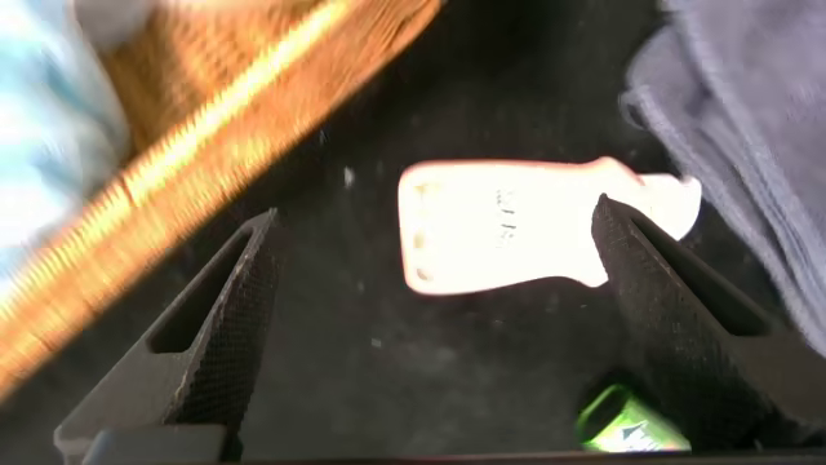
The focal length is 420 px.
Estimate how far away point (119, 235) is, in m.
0.16
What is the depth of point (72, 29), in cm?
14.8
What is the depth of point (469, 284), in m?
0.17
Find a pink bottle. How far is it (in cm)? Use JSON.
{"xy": [502, 226], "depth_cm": 15.9}
